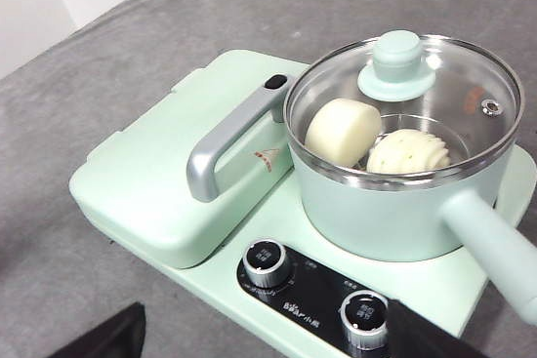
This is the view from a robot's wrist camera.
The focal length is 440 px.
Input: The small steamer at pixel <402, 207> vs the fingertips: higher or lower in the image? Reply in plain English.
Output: In the image, the small steamer at pixel <402, 207> appears higher than the fingertips.
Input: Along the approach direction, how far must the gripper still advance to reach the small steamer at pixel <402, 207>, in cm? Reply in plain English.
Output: The small steamer at pixel <402, 207> lies ahead of the gripper tips, along the gripper axis, by 15.7 cm.
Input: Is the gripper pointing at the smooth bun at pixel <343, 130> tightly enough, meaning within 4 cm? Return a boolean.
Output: False
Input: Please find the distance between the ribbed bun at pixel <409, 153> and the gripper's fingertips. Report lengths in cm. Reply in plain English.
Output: The gap from the gripper tips to the ribbed bun at pixel <409, 153> is around 22.4 cm.
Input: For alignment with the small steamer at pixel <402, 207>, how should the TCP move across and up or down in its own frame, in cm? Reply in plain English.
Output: The alignment correction needed for the small steamer at pixel <402, 207> in gripper coordinates is 8.7 cm right and 2.7 cm down.
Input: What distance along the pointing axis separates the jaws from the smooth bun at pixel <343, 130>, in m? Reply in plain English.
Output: The approach-axis offset between the TCP and the smooth bun at pixel <343, 130> is 0.226 m.
